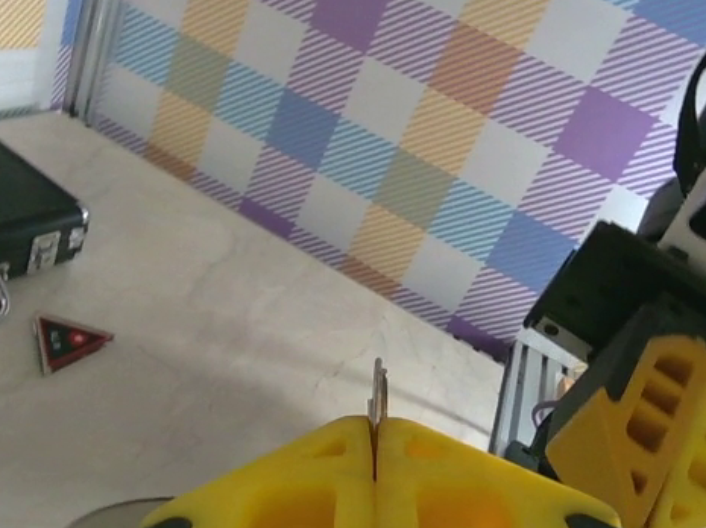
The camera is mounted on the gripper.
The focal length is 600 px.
When the spot at pixel x=642, y=194 and the spot at pixel x=44, y=351 are compared by camera distance, the farther is the spot at pixel x=642, y=194.
The camera is separated from the spot at pixel x=541, y=37 by six hundred eighty millimetres.
Between the spot at pixel x=128, y=56 and the spot at pixel x=104, y=398, the one more in the foreground is the spot at pixel x=104, y=398.
From the camera's viewpoint, the farther of the spot at pixel x=410, y=28 and the spot at pixel x=682, y=240 is the spot at pixel x=410, y=28.
